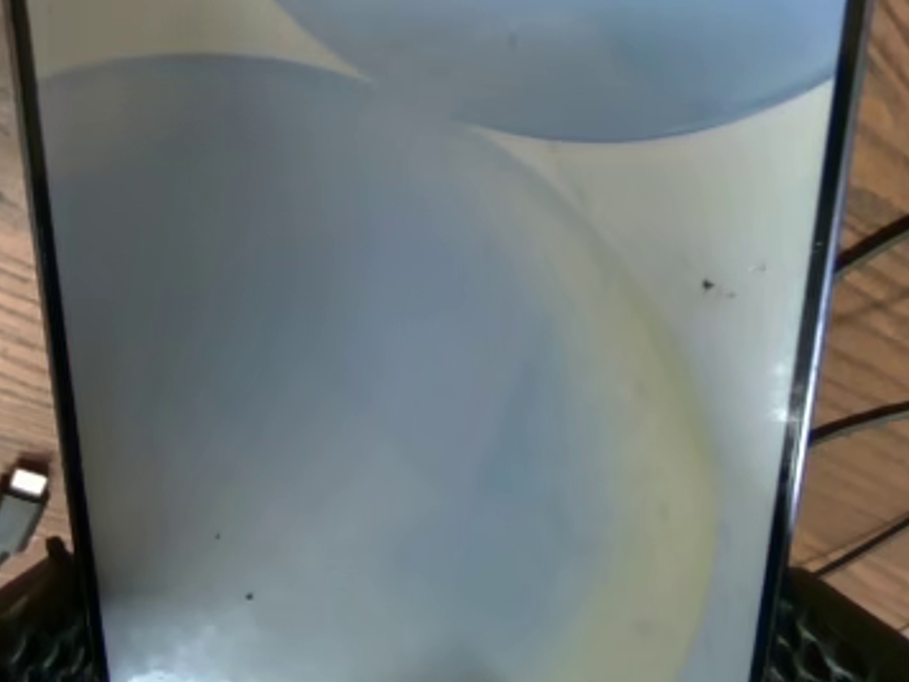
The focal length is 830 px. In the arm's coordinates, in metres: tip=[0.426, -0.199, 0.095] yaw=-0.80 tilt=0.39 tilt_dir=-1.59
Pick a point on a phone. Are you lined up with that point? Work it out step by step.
Phone: at (430, 335)
Going straight down, the gripper lands at: (433, 604)
Error right in the image ≈ 0.001 m
Error up in the image ≈ 0.035 m
Image right, in the arm's axes = (cos(yaw), sin(yaw)) = (cos(-0.80), sin(-0.80)) = (0.697, -0.717)
Image up, in the arm's axes = (-sin(yaw), cos(yaw)) = (0.717, 0.697)
Move = error right × image right + error up × image up = 0.001 × (0.697, -0.717) + 0.035 × (0.717, 0.697) = (0.026, 0.024) m
Target = tip + move = (0.426, -0.199) + (0.026, 0.024) = (0.452, -0.175) m
Length of the move = √(0.026² + 0.024²) = 0.035 m
Lined up (within 0.02 m)? 0.035 ≥ 0.02, so no
